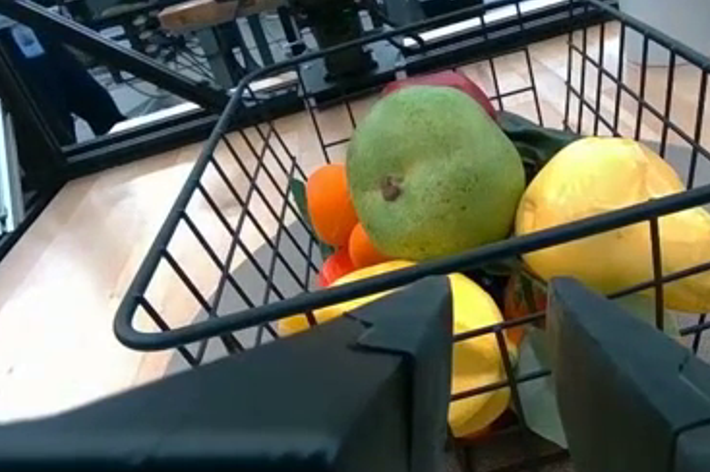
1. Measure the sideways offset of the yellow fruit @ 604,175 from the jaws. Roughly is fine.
right by 5 centimeters
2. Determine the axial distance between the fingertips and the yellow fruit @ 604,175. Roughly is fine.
around 14 centimeters
